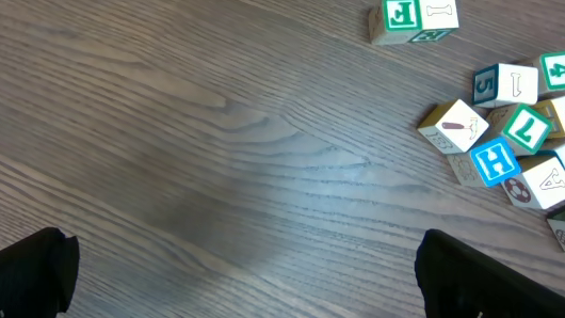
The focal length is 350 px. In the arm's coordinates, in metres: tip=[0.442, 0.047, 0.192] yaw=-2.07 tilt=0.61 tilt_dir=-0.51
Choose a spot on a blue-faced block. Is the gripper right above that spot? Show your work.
Blue-faced block: pixel (494, 158)
Where the gripper would land: (231, 203)
Error right in the image ≈ 0.200 m
Error up in the image ≈ 0.037 m
Image right, in the arm's axes = (cos(yaw), sin(yaw)) = (cos(-2.07), sin(-2.07)) = (-0.479, -0.878)
Image up, in the arm's axes = (-sin(yaw), cos(yaw)) = (0.878, -0.479)
Move = error right × image right + error up × image up = 0.200 × (-0.479, -0.878) + 0.037 × (0.878, -0.479) = (-0.063, -0.193) m
Goal = tip + move = (0.442, 0.047) + (-0.063, -0.193) = (0.379, -0.146) m
Distance to move = √((-0.063)² + (-0.193)²) = 0.203 m
Lined up (within 0.02 m)? 0.203 ≥ 0.02, so no
